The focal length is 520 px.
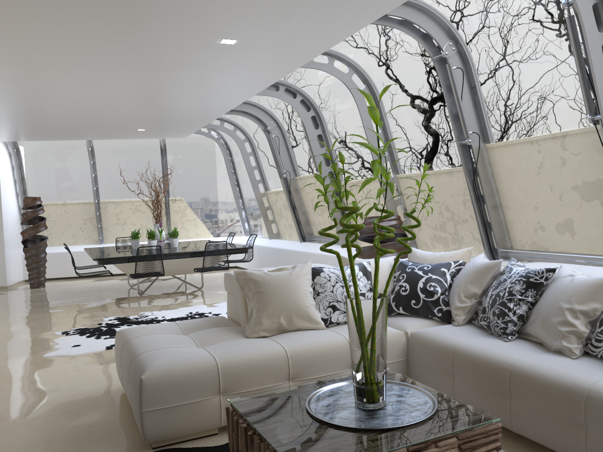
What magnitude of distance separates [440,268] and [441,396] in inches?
66.0

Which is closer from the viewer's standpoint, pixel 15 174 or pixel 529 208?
pixel 529 208

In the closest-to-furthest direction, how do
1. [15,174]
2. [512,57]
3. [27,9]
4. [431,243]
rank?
[27,9] → [512,57] → [431,243] → [15,174]

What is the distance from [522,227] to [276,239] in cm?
618

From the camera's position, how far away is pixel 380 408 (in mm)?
2430

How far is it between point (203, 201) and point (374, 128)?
6.49 metres

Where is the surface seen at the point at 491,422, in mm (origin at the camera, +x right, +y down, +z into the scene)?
(829, 859, 2278)

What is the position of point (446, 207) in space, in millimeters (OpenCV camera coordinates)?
(1692, -217, 6110)

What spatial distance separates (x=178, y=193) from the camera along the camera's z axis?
40.3 feet

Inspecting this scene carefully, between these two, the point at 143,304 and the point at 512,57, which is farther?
the point at 143,304

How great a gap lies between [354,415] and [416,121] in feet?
14.7

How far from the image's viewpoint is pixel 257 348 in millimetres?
3358

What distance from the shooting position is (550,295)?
3128 mm

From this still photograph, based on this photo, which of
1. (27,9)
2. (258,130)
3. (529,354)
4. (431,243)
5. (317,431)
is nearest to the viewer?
(317,431)

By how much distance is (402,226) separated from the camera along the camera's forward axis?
2424 mm

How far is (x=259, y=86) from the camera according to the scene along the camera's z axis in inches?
257

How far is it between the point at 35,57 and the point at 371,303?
430 cm

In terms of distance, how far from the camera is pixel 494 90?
16.4 ft

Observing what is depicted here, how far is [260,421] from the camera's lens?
7.67 feet

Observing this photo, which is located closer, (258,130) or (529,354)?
(529,354)

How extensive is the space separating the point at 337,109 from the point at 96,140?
6361 millimetres

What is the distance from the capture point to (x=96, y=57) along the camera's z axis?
502 cm

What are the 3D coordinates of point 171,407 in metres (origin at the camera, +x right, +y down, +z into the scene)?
(-0.75, 1.05, 3.01)
